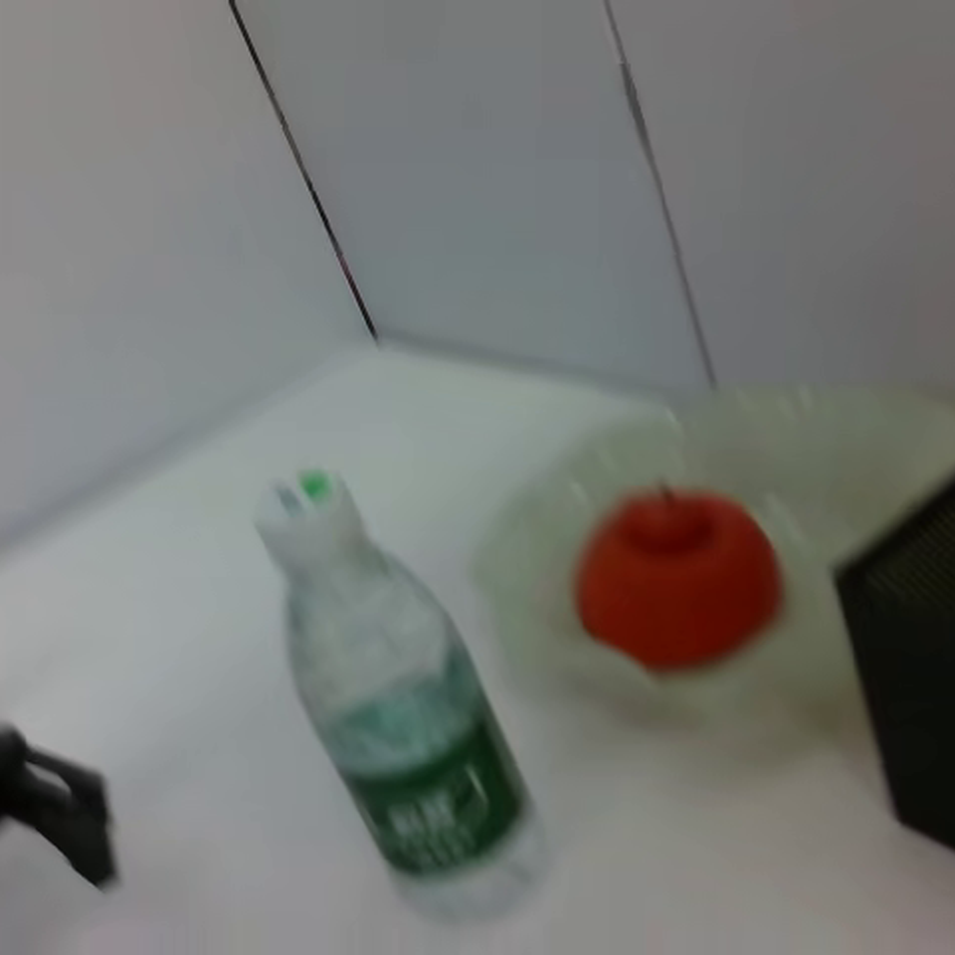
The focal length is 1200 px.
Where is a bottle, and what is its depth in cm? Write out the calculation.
Pixel: (382, 671)
Opposite edges: (317, 733), (468, 658)
Size in the image = sqrt((468 - 317)**2 + (733 - 658)**2) = 169 px
Physical size ~ 5.7 cm
Depth = focal length * physical size / size in the image = 1200 * 5.7 / 169 = 40.5 cm
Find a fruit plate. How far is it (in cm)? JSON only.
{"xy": [826, 462], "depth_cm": 56.3}
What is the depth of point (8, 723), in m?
0.686
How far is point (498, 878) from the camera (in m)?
0.427
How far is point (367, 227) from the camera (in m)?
0.937
